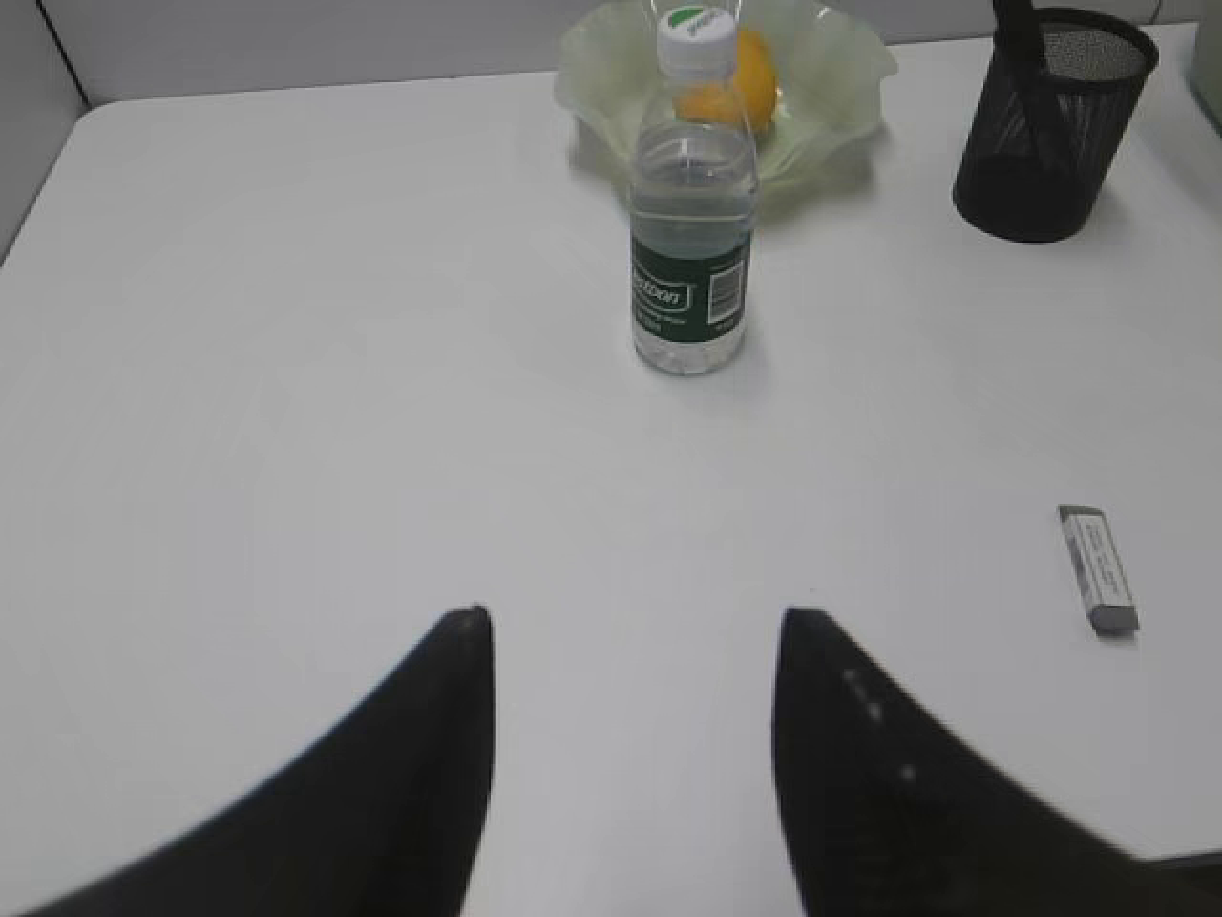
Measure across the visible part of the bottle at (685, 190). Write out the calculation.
Real size ≈ 5.5 cm
Edges: (631, 190), (757, 190)
Size in the image = 757 − 631 = 126 px
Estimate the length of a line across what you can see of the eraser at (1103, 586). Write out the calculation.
Real size ≈ 5.7 cm
Edges: (1079, 507), (1118, 635)
Size in the image = √((1118 − 1079)² + (635 − 507)²) = 134 px
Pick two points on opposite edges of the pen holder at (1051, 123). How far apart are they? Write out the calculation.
Real size ≈ 7.4 cm
Edges: (980, 101), (1116, 147)
Size in the image = √((1116 − 980)² + (147 − 101)²) = 144 px
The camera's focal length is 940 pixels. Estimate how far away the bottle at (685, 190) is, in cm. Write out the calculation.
Depth = focal length × real size ÷ size in the image = 940 × 5.5 ÷ 126 = 41.0 cm
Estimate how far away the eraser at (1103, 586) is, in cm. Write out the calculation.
Depth = focal length × real size ÷ size in the image = 940 × 5.7 ÷ 134 = 40.0 cm
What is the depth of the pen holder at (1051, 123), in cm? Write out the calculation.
Depth = focal length × real size ÷ size in the image = 940 × 7.4 ÷ 144 = 48.3 cm
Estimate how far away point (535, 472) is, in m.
0.442
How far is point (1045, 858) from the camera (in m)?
0.067
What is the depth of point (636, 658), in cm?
37.7
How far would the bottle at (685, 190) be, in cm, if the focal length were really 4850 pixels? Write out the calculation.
Depth = focal length × real size ÷ size in the image = 4850 × 5.5 ÷ 126 = 211.7 cm
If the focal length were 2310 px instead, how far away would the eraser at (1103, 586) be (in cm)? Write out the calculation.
Depth = focal length × real size ÷ size in the image = 2310 × 5.7 ÷ 134 = 98.3 cm
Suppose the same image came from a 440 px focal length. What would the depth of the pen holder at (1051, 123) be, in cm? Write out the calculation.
Depth = focal length × real size ÷ size in the image = 440 × 7.4 ÷ 144 = 22.6 cm
